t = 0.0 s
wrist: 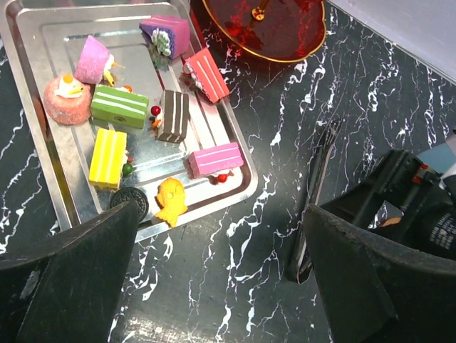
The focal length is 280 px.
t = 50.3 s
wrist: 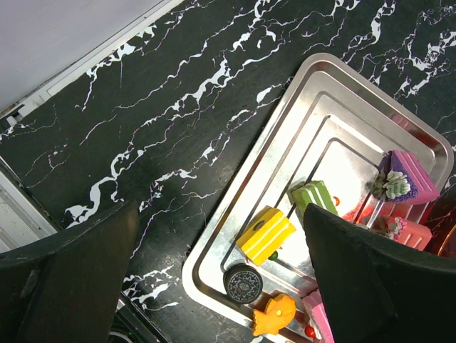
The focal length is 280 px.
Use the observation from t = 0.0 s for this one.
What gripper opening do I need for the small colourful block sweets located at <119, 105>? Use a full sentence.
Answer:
The span of the small colourful block sweets located at <119, 105> from edge to edge is 0.044 m.
